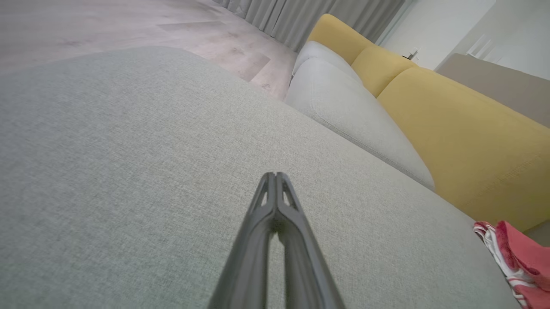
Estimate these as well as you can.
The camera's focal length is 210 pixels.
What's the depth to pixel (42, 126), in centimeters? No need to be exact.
I'd estimate 16 centimeters.
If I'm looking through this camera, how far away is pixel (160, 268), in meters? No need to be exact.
Roughly 0.13 meters.
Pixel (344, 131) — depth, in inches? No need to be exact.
Maybe 25 inches.
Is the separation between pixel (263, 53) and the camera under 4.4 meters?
yes
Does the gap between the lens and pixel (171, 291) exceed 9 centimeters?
yes
